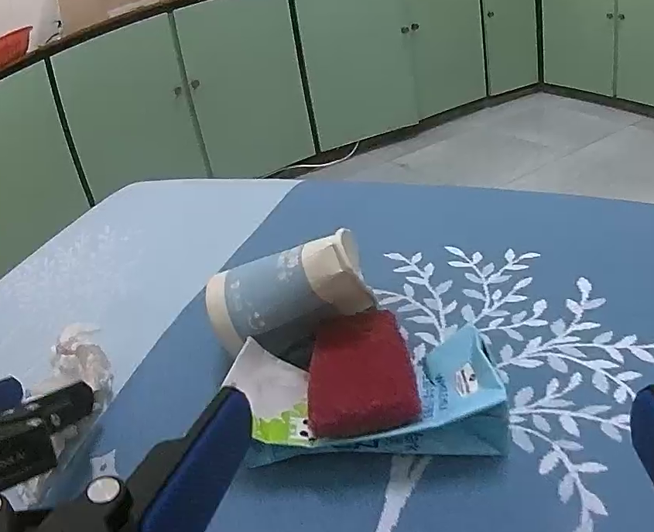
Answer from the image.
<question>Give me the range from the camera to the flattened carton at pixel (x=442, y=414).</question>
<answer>158 mm</answer>
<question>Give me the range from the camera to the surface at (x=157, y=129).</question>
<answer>1462 mm</answer>
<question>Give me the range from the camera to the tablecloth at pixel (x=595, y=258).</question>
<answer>245 mm</answer>
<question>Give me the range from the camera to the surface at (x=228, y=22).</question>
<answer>1416 mm</answer>
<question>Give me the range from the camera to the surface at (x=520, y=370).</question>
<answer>196 mm</answer>
